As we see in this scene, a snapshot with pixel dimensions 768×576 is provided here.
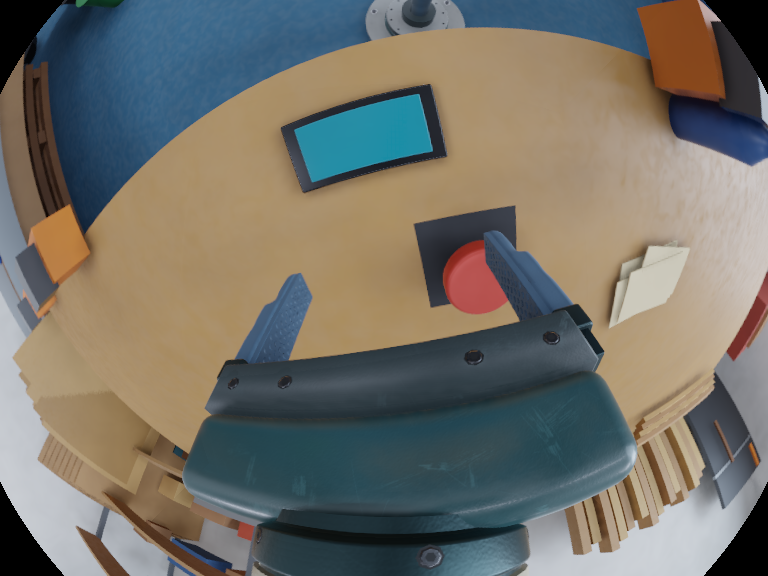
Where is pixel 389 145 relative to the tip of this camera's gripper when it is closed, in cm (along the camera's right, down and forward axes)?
(0.0, -11.1, 5.1)

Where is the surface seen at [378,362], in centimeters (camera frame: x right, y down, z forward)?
(-0.1, 1.9, 6.4)

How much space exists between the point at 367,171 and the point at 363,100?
0.216 ft

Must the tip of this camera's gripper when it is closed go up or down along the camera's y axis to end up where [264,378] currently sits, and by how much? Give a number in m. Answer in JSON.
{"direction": "down", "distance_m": 0.040}

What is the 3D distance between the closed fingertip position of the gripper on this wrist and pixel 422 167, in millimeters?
124

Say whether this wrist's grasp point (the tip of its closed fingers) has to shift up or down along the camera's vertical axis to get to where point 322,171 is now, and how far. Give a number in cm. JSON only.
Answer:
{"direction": "up", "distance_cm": 9.4}

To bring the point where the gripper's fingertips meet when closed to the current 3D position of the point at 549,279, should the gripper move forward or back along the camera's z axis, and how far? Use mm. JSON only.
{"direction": "back", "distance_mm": 63}

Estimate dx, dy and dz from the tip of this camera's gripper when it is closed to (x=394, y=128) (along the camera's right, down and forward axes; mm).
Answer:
(4, -124, 42)

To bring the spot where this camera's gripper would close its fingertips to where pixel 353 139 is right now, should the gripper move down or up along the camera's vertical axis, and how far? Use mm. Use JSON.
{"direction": "up", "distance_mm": 117}

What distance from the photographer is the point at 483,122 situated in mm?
192

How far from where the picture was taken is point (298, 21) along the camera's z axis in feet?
2.005

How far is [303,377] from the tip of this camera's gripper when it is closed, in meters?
0.098

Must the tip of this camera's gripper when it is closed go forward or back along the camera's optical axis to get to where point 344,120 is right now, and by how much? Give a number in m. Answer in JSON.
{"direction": "forward", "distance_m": 0.038}

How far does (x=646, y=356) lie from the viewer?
394 millimetres

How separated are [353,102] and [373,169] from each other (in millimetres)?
65

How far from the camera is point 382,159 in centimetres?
21.0

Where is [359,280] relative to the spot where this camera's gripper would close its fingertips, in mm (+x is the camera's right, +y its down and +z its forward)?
(-33, 4, 140)

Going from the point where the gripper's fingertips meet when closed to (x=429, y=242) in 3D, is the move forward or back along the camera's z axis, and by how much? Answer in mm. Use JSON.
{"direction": "forward", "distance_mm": 112}

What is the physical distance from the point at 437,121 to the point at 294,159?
133 millimetres

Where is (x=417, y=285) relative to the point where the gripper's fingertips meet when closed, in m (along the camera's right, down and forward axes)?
(0.033, 0.010, 0.142)
